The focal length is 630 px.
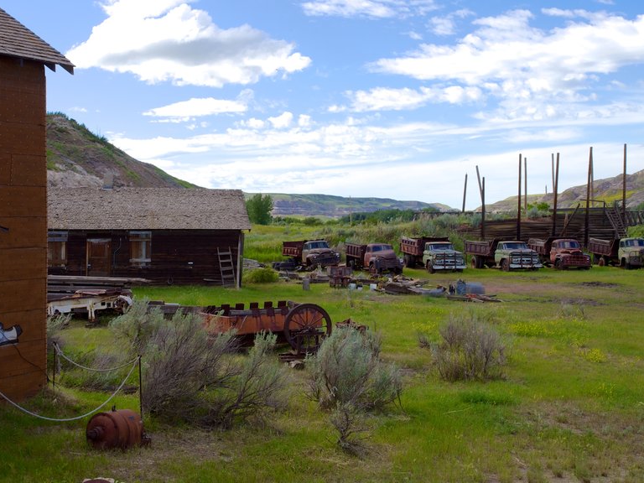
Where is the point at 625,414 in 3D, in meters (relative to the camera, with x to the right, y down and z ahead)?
(4.69, 2.69, 10.02)

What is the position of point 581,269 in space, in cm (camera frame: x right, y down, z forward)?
(1404, 152, 3493)

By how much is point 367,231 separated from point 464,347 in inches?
1320

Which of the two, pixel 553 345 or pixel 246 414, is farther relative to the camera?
pixel 553 345

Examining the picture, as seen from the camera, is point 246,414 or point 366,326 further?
point 366,326

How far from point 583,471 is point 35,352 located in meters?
7.71

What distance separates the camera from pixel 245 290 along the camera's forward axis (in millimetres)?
26379

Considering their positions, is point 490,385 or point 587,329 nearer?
point 490,385

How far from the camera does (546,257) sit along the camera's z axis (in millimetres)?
37922

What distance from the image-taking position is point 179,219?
27.1 m

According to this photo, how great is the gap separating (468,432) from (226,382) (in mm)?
3625

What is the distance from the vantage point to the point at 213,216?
27.7 metres

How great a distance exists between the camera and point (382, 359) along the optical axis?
13550 mm

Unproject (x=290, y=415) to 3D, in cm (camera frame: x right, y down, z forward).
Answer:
(-49, 269, 973)

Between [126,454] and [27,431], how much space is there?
5.47 feet

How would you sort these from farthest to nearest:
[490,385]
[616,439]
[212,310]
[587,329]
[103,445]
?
[587,329]
[212,310]
[490,385]
[616,439]
[103,445]

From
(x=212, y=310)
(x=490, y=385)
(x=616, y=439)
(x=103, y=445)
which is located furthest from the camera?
(x=212, y=310)

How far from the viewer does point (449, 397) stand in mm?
10827

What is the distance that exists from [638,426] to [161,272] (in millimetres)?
21175

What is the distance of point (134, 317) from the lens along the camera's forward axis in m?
12.6

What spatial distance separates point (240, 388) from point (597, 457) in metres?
4.86

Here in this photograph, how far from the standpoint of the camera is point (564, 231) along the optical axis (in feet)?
139

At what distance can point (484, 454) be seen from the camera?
26.8 ft
